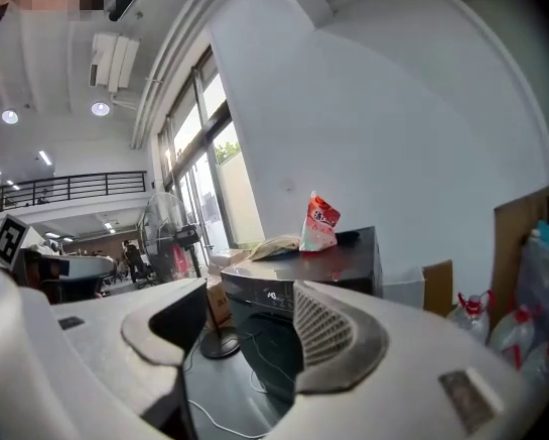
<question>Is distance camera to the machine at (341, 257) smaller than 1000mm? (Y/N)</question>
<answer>Y</answer>
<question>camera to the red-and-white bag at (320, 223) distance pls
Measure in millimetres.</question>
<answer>649mm</answer>
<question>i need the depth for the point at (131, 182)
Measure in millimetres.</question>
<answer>3663mm</answer>
